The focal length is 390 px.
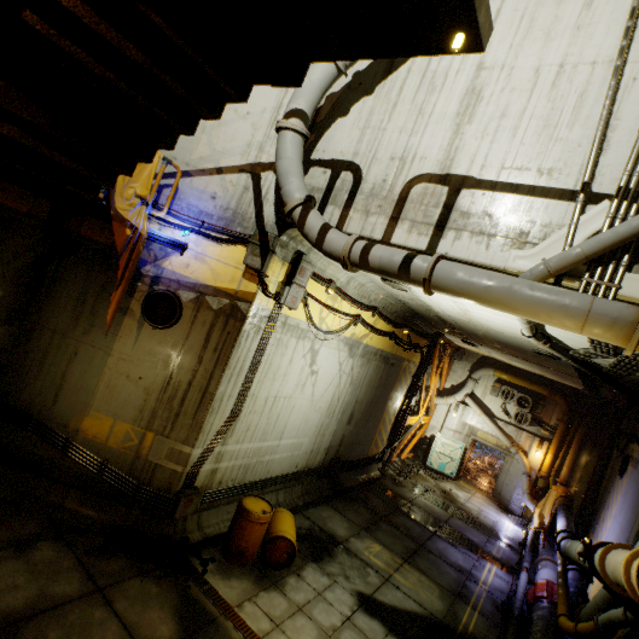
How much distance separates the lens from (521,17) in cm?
627

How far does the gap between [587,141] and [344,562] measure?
34.1ft

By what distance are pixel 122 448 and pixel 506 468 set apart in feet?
64.8

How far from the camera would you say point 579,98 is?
555 centimetres

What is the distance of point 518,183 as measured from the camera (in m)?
5.76

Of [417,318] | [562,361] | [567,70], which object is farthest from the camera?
[417,318]

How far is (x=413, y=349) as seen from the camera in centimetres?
1687

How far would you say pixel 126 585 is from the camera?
6.89 metres

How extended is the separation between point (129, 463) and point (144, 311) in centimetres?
320

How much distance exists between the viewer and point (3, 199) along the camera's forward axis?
7.27 metres

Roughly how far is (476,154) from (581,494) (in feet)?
65.0

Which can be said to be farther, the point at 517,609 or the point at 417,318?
the point at 417,318

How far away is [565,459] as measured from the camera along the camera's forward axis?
18872 millimetres

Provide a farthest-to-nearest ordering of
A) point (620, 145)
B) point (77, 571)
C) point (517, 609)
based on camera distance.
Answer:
1. point (517, 609)
2. point (77, 571)
3. point (620, 145)

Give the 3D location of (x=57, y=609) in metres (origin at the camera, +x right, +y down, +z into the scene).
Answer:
(-3.97, 4.39, 6.02)

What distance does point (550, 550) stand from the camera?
14182mm

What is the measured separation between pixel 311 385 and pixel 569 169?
7950 millimetres

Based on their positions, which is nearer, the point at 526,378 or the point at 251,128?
the point at 251,128

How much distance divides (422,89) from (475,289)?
4.19 metres

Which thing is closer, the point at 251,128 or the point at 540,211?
the point at 540,211

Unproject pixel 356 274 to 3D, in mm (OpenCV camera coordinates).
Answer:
(1057, -1261, 10737)

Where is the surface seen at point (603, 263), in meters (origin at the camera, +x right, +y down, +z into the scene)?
(3.66, -0.72, 4.87)

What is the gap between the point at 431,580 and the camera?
10.7 meters
